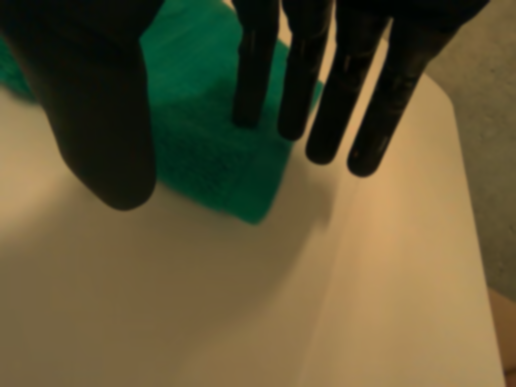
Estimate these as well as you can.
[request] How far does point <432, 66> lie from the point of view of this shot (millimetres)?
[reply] 559 mm
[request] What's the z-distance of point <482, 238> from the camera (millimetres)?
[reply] 713 mm
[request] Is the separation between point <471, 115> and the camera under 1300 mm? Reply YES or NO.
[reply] YES
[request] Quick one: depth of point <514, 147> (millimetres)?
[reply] 583 mm
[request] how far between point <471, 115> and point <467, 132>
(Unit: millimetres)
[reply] 34 mm
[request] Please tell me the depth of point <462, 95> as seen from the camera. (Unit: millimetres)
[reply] 568 mm
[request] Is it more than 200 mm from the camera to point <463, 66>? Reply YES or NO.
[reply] YES
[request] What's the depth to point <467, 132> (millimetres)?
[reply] 600 mm
